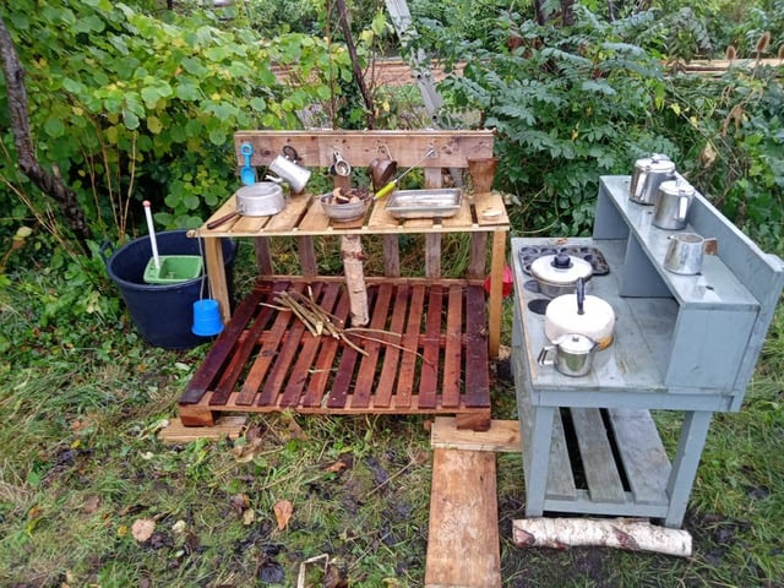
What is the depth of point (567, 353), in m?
1.828
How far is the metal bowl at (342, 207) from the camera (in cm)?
285.9
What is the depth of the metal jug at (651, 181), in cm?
228.9
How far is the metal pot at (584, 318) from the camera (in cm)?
190.0
